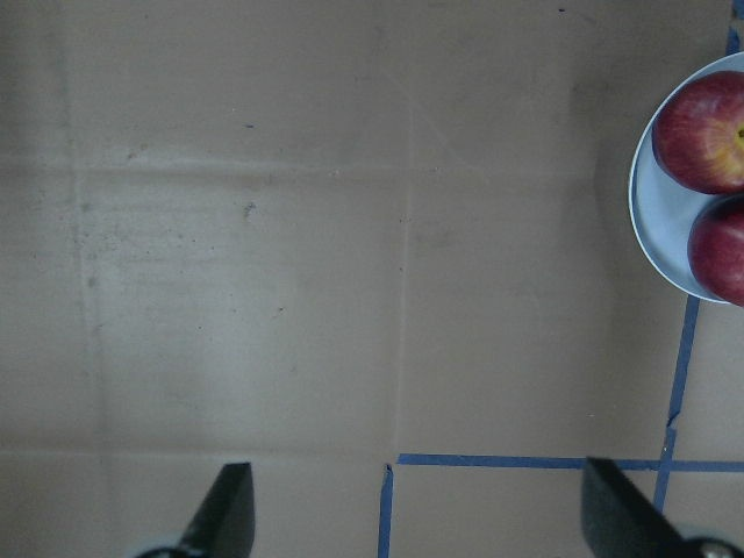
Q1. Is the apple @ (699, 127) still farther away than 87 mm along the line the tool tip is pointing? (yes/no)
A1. yes

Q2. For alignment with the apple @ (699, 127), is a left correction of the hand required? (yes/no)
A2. no

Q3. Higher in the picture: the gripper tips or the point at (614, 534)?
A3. the gripper tips

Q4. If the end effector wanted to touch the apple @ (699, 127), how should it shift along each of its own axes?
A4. 190 mm to the right, 132 mm up, 192 mm forward

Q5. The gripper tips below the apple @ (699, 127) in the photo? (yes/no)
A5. yes

